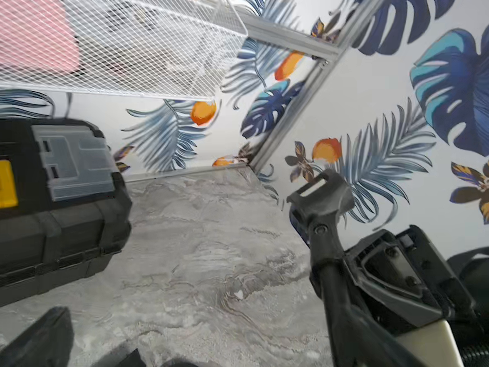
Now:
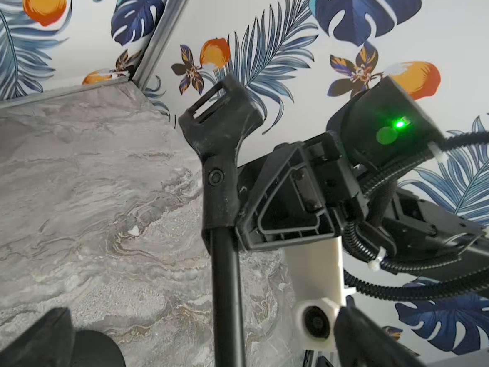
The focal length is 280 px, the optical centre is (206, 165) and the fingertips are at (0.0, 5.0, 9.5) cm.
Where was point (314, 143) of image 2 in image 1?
[404, 235]
